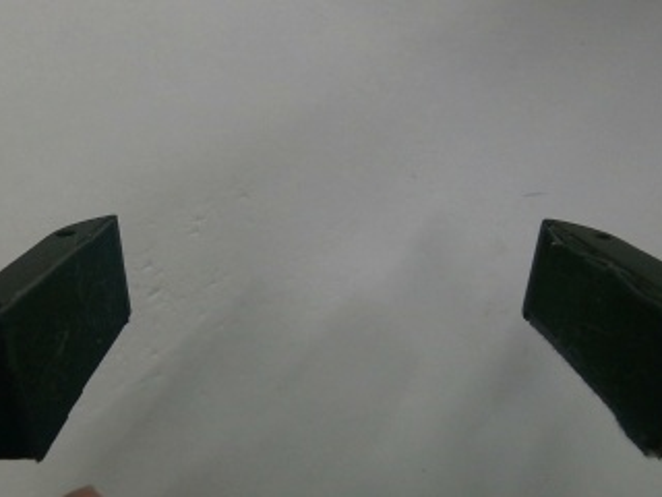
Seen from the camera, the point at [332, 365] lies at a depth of 5 inches.
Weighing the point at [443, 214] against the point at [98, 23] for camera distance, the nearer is the point at [443, 214].
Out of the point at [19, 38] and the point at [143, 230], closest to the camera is the point at [143, 230].
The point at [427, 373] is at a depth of 5 inches.
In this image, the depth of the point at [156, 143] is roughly 6 inches.
